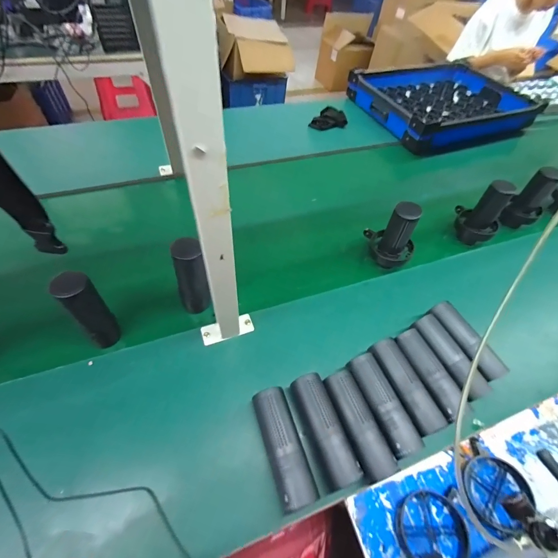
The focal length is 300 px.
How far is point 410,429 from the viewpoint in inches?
18.29

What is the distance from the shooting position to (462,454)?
507 millimetres

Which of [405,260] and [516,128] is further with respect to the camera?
[516,128]

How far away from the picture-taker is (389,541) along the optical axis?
1.420ft

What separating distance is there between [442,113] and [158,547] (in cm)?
156.9

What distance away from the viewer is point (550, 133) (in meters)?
1.44

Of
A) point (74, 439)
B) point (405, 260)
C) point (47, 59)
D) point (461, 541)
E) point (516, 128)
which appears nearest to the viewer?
point (461, 541)

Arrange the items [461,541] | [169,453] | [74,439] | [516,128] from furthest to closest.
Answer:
1. [516,128]
2. [169,453]
3. [74,439]
4. [461,541]

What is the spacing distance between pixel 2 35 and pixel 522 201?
190.0cm

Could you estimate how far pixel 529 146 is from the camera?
1.32 meters

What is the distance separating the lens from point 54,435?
0.48 m

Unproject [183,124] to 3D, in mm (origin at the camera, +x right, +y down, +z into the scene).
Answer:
(-77, -125, 245)

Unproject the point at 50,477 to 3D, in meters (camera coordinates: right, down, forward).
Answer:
(-0.360, 0.313, 0.463)

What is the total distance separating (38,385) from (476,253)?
99.8 cm

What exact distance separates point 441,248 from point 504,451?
544mm

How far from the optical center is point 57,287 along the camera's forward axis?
17.14 inches

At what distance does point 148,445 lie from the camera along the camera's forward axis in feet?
1.80

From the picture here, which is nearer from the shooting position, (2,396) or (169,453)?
(2,396)

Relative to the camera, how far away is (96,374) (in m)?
0.53

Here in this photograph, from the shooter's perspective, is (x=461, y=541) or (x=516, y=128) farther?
(x=516, y=128)

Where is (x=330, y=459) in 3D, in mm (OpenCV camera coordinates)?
(76, 267, 438)

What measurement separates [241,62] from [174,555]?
2.62 metres

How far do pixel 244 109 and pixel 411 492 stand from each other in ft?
3.85
